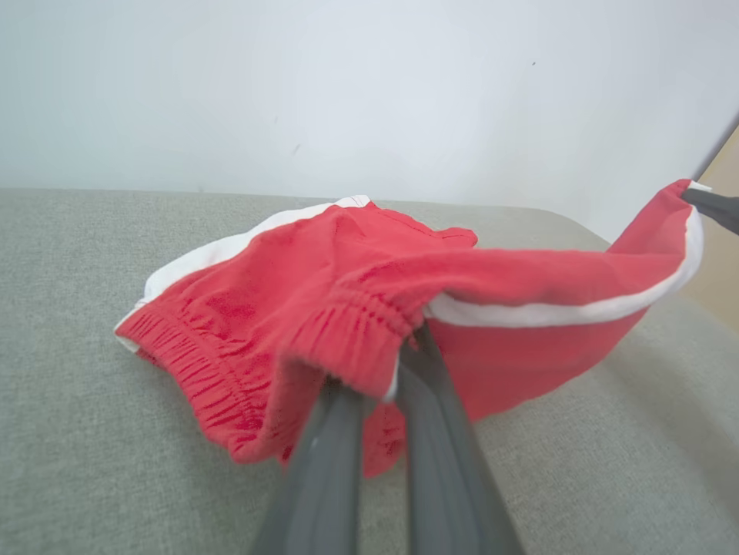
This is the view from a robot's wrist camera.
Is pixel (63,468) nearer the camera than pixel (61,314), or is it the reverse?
Pixel (63,468)
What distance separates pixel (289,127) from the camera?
52.0 cm
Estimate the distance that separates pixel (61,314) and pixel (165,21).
35.9 cm
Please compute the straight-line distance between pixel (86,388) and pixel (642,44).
100.5 cm
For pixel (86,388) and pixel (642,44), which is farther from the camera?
Pixel (642,44)
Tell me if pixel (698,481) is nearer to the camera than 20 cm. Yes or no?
No
